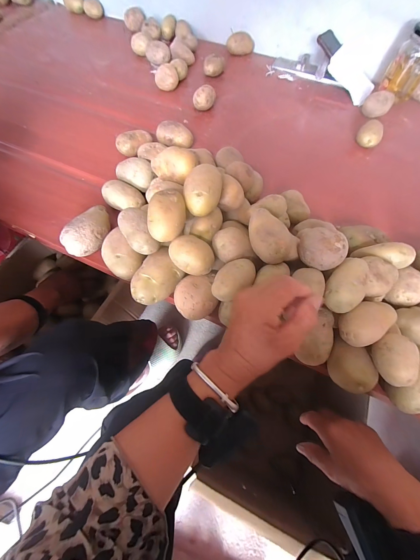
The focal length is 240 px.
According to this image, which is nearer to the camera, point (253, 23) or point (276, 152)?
point (276, 152)

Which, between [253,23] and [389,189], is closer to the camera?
[389,189]

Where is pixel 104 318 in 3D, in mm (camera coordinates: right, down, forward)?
(-232, 85, 528)

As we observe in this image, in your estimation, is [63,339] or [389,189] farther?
[389,189]

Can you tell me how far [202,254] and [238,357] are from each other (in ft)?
0.461

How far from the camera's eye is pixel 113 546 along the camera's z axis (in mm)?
178

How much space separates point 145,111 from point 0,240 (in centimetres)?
74.2

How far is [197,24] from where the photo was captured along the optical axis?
2.179 ft

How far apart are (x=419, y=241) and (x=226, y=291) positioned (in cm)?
35.8

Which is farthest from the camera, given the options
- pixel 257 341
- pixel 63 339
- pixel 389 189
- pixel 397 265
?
pixel 389 189

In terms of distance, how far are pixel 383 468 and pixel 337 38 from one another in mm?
824

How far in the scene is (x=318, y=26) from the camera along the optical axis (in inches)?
21.93

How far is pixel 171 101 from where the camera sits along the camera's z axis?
0.571 m

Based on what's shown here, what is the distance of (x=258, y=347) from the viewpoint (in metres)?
0.212

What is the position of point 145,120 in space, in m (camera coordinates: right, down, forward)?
(-0.143, -0.353, 0.533)

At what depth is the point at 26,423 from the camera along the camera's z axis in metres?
0.258

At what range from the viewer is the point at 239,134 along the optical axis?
1.718 ft

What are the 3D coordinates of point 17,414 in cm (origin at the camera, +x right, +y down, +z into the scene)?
(-20.2, 14.1, 25.2)

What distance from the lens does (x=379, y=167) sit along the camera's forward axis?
0.471 m

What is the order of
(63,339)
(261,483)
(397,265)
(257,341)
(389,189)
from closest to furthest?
(257,341) < (63,339) < (397,265) < (389,189) < (261,483)

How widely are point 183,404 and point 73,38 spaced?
105.3 centimetres

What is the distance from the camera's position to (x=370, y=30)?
1.730 ft

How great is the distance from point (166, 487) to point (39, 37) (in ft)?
3.667
